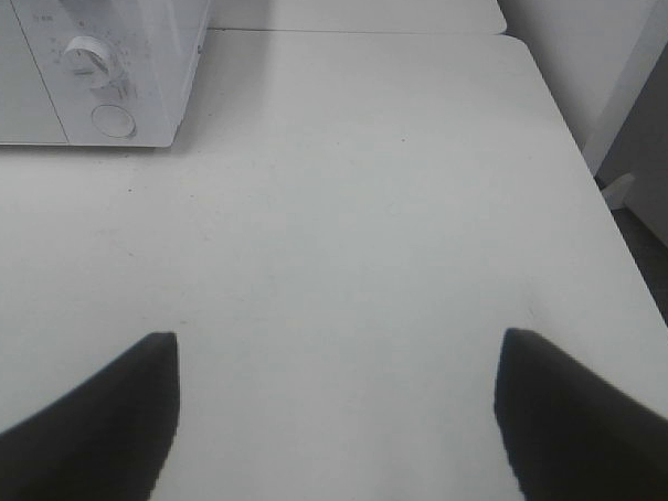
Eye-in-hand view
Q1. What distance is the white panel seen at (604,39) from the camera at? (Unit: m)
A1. 0.553 metres

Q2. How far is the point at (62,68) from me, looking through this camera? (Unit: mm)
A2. 445 millimetres

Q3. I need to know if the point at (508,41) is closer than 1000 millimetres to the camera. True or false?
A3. true

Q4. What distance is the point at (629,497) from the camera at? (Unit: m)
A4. 0.074 metres

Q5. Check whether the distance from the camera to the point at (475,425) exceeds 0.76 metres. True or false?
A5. false

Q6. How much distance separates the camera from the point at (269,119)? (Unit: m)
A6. 0.570 metres

